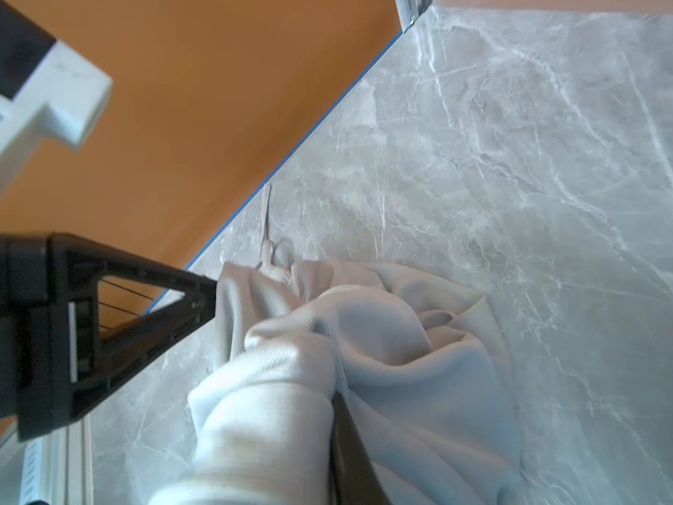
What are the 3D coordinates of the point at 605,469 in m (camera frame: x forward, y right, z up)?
(0.170, 0.143, -0.109)

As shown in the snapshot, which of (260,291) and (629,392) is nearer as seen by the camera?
(260,291)

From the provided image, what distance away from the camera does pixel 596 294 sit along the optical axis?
7.97 inches

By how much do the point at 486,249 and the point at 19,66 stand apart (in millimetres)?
283

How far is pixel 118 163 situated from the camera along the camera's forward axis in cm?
34.1

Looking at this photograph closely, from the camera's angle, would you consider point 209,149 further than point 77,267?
Yes

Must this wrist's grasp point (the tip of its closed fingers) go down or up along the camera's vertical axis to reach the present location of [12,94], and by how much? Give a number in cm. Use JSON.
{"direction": "up", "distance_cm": 10.0}

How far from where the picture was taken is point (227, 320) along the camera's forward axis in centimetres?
14.4

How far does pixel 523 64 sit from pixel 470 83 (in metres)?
0.048

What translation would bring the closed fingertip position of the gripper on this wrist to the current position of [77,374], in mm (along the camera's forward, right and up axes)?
(2, -86, 5)

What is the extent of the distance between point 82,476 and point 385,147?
504 mm

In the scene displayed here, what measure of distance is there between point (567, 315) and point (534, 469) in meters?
0.091

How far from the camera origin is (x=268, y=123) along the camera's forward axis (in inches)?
16.74

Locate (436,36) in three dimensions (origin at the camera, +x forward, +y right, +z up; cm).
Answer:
(37.6, 12.9, 26.4)

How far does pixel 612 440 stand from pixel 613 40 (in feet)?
1.011

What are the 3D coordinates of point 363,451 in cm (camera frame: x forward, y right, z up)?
(7.0, 0.6, -4.4)

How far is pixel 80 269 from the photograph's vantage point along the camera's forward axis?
0.311 ft

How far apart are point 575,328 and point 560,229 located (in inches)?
2.70

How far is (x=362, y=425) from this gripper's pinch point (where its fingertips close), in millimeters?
20

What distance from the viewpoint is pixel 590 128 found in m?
0.249

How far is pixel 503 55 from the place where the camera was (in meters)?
0.318

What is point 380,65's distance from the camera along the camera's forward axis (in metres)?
0.399

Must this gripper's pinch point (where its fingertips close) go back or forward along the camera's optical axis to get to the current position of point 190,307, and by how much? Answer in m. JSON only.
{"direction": "forward", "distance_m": 0.047}

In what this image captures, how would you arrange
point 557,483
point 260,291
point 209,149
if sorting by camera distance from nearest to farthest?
point 260,291 → point 557,483 → point 209,149

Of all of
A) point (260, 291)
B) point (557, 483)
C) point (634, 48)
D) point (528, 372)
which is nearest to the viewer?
point (260, 291)

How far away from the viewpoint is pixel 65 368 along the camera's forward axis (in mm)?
92
